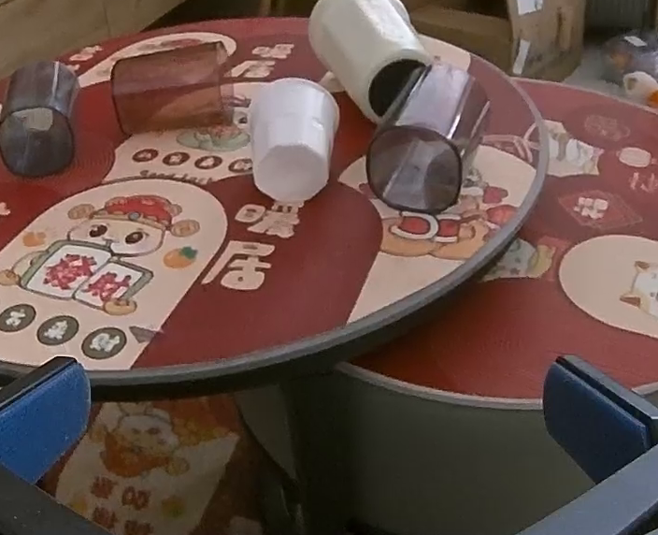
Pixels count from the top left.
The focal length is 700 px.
From the viewpoint of this photo, point (651,20) is 175 cm away.
In the comparison between point (76,226) and point (432,28), the closer to the camera is point (76,226).
The 3D distance between point (432,28) and point (612,46) comes to 50 cm.
Of point (439,195) and point (68,412), the camera is closer to point (68,412).
Ranking point (612,46) and point (210,182) by depth, the farther comes out as point (612,46).
Point (76,226) and point (651,20) are 182 cm apart.
